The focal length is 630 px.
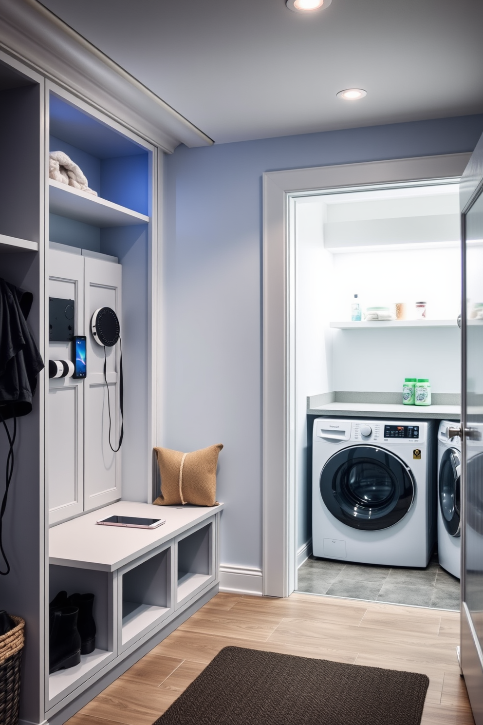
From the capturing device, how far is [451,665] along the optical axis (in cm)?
250

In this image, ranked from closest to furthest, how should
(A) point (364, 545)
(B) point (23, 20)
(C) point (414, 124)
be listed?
(B) point (23, 20) → (C) point (414, 124) → (A) point (364, 545)

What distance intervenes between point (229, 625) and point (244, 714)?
72 centimetres

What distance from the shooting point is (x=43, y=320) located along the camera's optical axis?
2.13m

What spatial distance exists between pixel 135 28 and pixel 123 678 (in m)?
2.35

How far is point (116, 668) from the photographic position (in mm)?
2402

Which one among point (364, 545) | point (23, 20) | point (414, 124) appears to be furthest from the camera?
point (364, 545)

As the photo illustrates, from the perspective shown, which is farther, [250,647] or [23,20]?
[250,647]

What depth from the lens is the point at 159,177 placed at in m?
3.35

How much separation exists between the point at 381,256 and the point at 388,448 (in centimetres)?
150

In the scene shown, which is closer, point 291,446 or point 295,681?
point 295,681

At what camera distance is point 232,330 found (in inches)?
130

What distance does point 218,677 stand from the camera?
7.88ft

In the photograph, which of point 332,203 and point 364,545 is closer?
point 364,545

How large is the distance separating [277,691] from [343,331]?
279 cm

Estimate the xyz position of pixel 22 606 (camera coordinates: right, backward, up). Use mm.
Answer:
(-729, -2100, -810)

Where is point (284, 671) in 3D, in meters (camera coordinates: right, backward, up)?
(0.17, -2.45, -1.20)

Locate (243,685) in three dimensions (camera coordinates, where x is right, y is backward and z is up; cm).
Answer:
(1, -234, -120)

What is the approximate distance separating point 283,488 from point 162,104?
6.26ft

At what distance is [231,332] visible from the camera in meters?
3.31

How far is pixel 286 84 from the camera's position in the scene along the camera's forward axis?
2.56 metres

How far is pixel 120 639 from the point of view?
2.40 metres

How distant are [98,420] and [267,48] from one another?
1.83m
